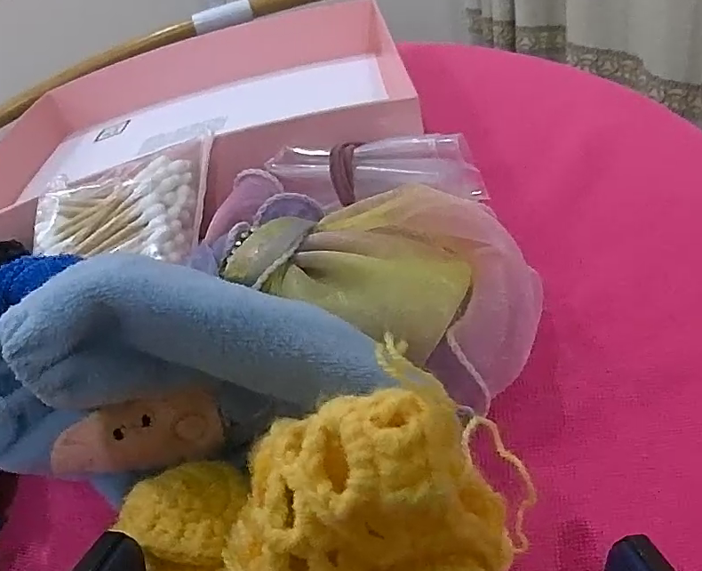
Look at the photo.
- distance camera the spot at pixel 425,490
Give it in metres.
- 0.087 metres
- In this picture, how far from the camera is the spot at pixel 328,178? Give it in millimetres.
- 211 millimetres
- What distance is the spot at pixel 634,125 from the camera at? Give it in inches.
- 11.4 inches
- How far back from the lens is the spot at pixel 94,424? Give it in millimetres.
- 134 millimetres
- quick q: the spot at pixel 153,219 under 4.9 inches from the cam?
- no
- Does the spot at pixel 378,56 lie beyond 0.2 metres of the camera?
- yes
